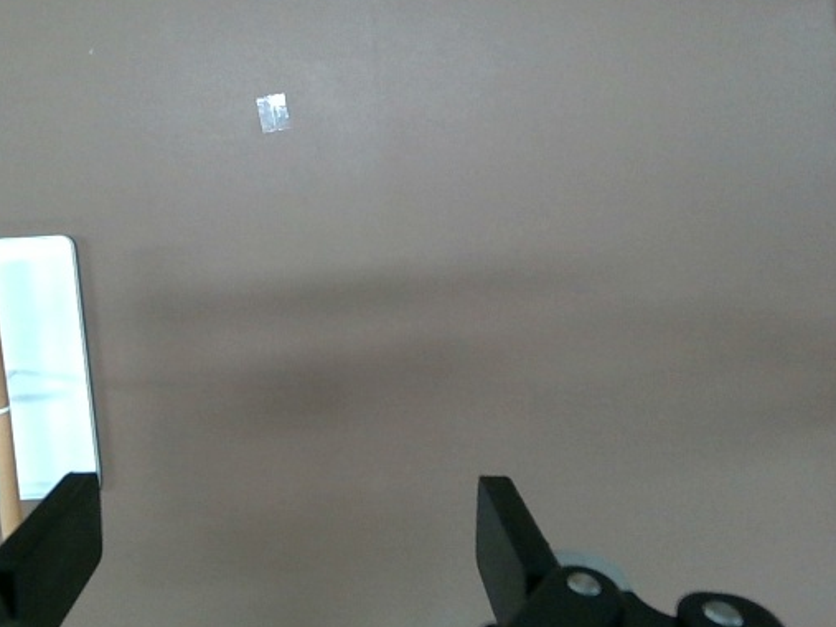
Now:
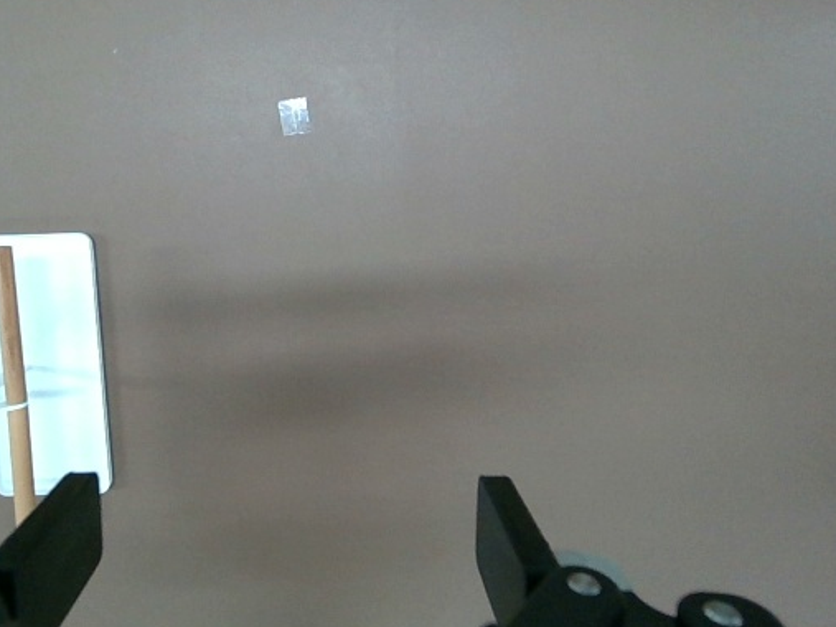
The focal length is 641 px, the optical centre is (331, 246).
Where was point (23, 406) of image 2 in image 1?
[5, 411]
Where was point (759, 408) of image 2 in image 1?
[748, 395]
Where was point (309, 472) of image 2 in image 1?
[298, 470]
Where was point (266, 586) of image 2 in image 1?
[258, 585]
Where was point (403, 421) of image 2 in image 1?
[390, 417]
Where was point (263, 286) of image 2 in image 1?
[246, 284]
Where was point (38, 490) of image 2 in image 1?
[23, 495]
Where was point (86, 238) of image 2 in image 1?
[67, 240]
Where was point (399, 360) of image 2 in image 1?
[386, 356]
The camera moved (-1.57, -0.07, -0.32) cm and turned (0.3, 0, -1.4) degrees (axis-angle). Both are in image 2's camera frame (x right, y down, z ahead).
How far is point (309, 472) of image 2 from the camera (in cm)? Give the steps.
Same point in image 1: (298, 470)
Lens distortion: small
Corrected for the turn = (298, 470) rotated by (-0.3, 0, 1.4) degrees = (292, 473)
Shift in x = 292 − 309 = -17 px
Pixels from centre = 292 − 331 = -39 px
Depth = (focal length × move right − pixels from centre × move ahead) ÷ shift = (641 × (-1.57) − (-39) × (-0.32)) ÷ (-17) = (-1006.37 − 12.48) ÷ (-17) = -1018.85 ÷ (-17) = 59.9 cm
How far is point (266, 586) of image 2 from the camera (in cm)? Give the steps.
Same point in image 1: (258, 585)
Lens distortion: small
Corrected for the turn = (258, 585) rotated by (-0.3, 0, 1.4) degrees = (249, 587)
Shift in x = 249 − 266 = -17 px
Pixels from centre = 249 − 331 = -82 px
Depth = (focal length × move right − pixels from centre × move ahead) ÷ shift = (641 × (-1.57) − (-82) × (-0.32)) ÷ (-17) = (-1006.37 − 26.24) ÷ (-17) = -1032.61 ÷ (-17) = 60.7 cm
